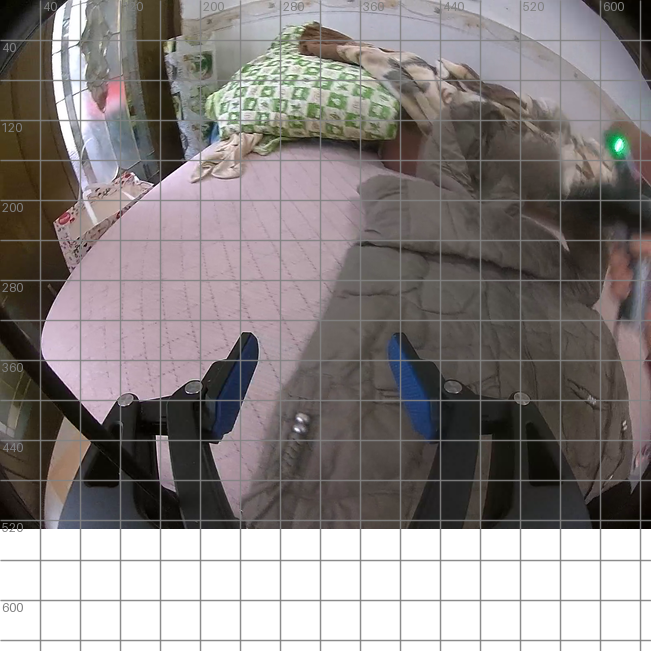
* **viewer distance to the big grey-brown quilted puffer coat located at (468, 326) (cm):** 23.9
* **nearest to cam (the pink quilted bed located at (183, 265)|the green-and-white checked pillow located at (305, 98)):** pink quilted bed
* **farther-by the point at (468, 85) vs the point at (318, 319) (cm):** 22.3
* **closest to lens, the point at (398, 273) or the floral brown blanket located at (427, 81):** point at (398, 273)
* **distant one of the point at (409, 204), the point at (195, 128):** point at (195, 128)
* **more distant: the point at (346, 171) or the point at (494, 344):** point at (346, 171)
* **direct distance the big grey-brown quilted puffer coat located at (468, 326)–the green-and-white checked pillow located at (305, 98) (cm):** 56.3
